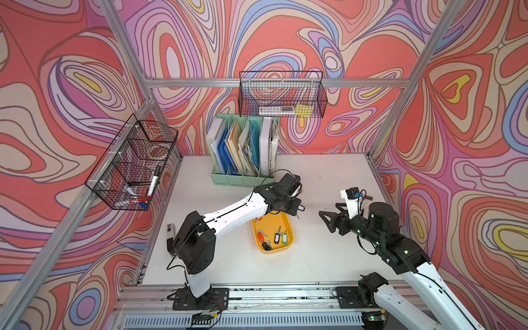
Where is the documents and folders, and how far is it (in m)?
(239, 147), 0.944 m
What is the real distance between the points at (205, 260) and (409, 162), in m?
0.969
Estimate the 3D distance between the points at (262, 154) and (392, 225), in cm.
63.6
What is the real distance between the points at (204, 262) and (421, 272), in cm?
50.3
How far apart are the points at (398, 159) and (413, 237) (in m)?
0.374
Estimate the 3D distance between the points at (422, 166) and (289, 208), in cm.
61.2
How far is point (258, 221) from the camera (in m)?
0.951
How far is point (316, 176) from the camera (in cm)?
112.3
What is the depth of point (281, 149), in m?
1.249
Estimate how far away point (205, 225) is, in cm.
48.5
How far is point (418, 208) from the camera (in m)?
0.876
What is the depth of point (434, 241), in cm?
79.8
